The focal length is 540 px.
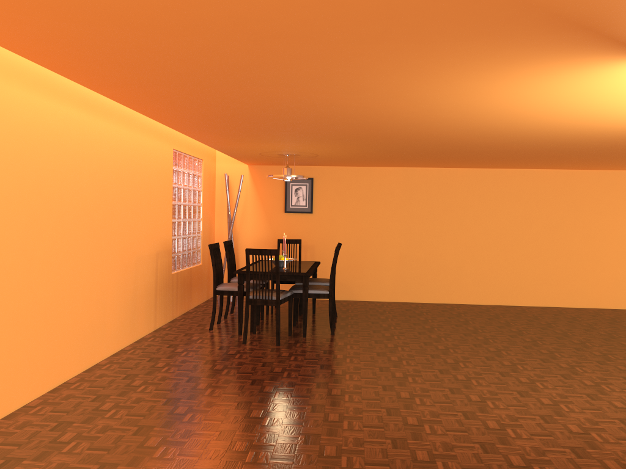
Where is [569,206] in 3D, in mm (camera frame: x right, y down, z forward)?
(3177, -345, 6716)

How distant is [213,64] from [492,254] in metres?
5.34

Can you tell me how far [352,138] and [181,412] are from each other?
250 cm

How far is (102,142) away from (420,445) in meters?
2.90

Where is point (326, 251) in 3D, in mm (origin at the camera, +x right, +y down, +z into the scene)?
(169, 216, 6960)

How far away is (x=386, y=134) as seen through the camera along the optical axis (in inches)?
162

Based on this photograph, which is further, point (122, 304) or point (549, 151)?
point (549, 151)

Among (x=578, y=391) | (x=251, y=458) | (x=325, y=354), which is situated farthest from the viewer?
(x=325, y=354)

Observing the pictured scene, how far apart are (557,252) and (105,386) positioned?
5543 millimetres

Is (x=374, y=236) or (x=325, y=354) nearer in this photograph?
(x=325, y=354)

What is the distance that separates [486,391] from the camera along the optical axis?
341 centimetres

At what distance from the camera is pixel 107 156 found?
3938 millimetres

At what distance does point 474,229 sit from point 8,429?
5.54 metres

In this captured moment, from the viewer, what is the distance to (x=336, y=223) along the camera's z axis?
6.94 meters

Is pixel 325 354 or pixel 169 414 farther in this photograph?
pixel 325 354

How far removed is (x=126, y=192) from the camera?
428cm

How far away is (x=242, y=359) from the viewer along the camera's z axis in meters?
4.04

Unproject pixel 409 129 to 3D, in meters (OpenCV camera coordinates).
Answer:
(0.70, -0.75, 3.89)

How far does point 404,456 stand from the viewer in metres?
2.46

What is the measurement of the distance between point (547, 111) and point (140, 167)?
10.3ft

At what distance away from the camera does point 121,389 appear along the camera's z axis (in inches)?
130

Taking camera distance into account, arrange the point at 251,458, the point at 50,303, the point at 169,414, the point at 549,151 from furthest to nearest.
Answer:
1. the point at 549,151
2. the point at 50,303
3. the point at 169,414
4. the point at 251,458

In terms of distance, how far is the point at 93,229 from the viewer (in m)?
3.75
